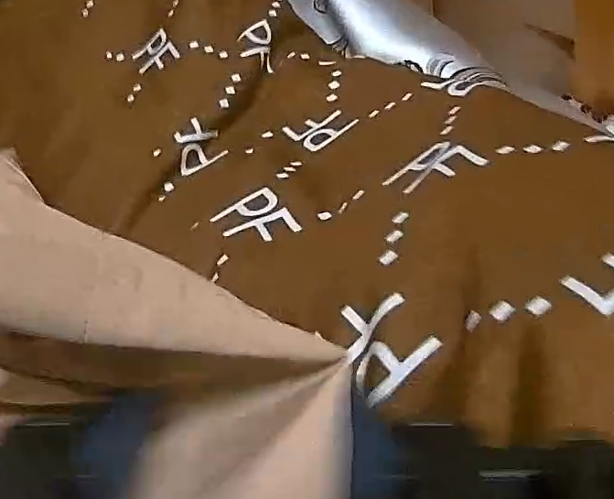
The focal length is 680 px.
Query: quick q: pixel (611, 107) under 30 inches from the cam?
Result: yes
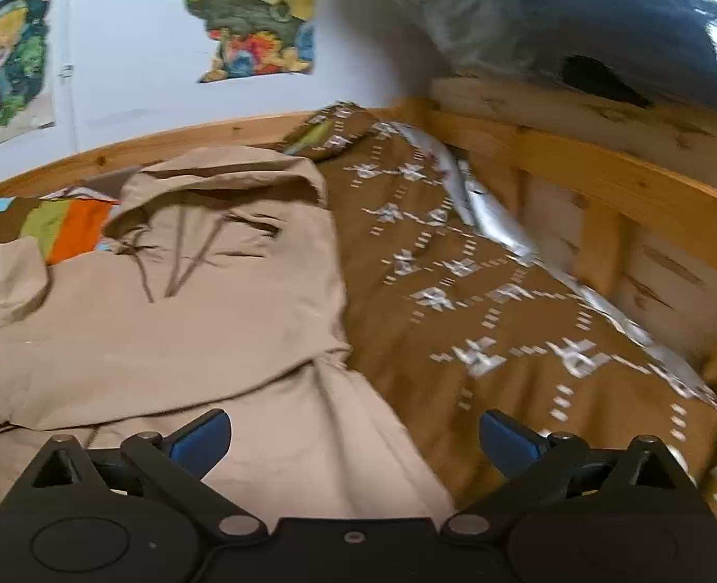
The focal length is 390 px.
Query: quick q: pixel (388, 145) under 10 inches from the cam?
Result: no
